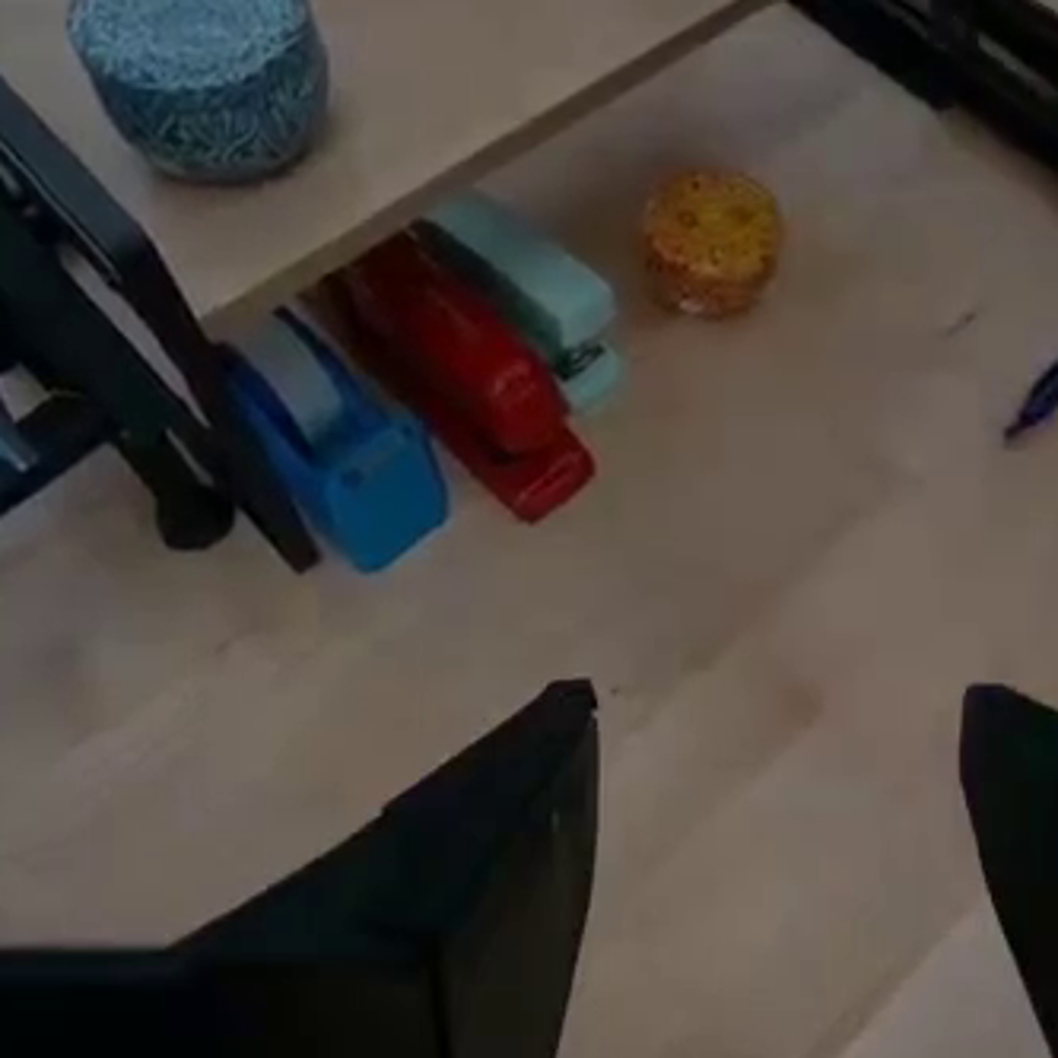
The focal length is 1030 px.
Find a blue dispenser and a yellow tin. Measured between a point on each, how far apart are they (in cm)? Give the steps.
Blue dispenser: at (344, 446), depth ≈ 37.8 cm
Yellow tin: at (713, 239), depth ≈ 45.5 cm
Gap in the image plane ≈ 17.0 cm
Depth gap = 45.5 − 37.8 = 7.7 cm
Straight-line distance = √(gap in the image plane² + depth gap²) = √(17.0² + 7.7²) = 18.7 cm
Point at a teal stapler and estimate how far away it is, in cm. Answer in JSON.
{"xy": [532, 281], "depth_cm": 41.7}
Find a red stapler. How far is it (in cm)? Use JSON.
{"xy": [465, 382], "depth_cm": 39.2}
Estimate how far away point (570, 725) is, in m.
0.093
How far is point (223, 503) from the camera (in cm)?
40.5
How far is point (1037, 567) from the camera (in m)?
0.434
